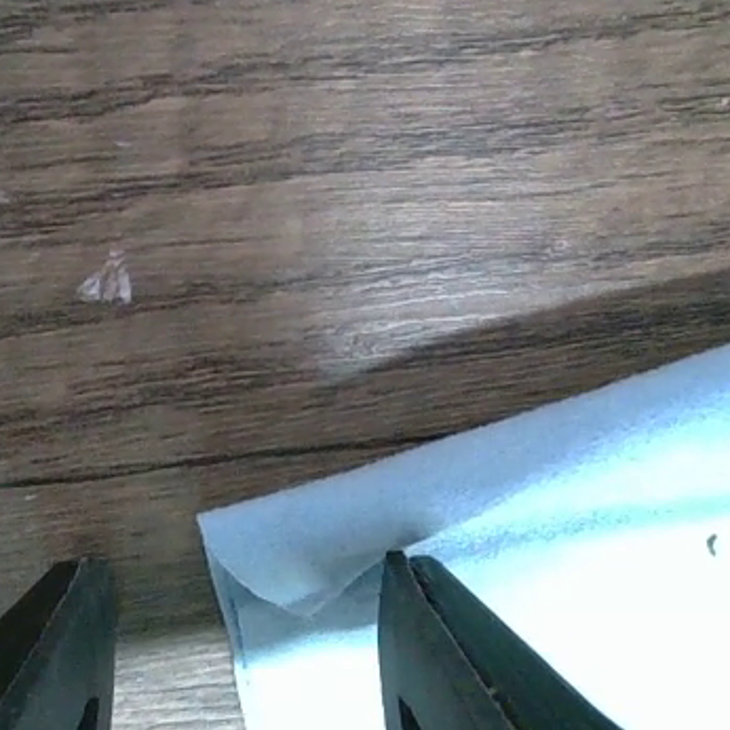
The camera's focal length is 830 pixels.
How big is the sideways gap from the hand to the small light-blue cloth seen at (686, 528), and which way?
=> Something like 55 mm right.
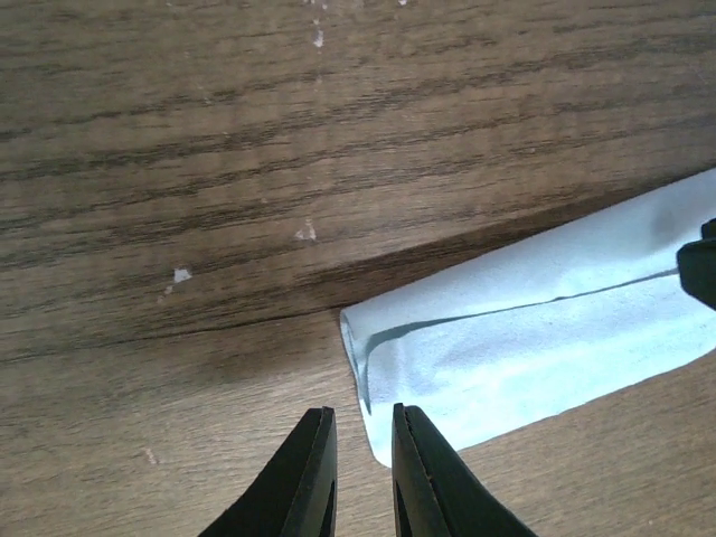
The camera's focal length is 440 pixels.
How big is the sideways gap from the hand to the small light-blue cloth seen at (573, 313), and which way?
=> Something like 65 mm right.
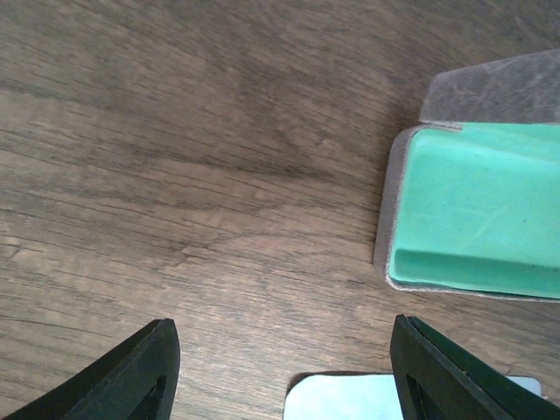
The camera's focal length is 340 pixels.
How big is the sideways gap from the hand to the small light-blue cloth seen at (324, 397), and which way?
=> Something like 18 mm right.
